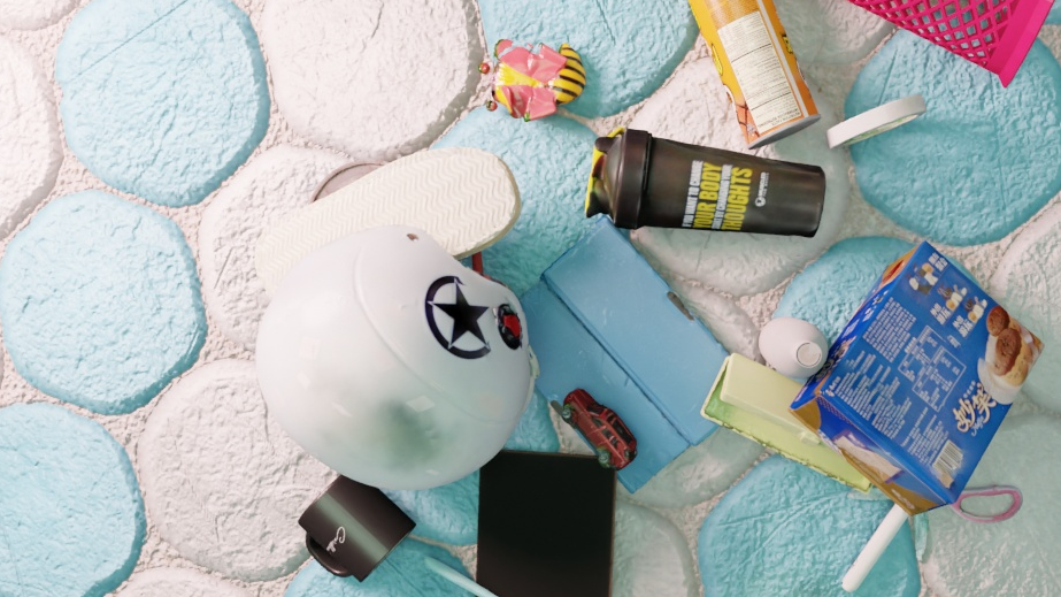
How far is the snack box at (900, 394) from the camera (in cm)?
97.0
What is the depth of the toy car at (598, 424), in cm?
103.1
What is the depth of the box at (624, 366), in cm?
104.6
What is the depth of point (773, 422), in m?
0.97
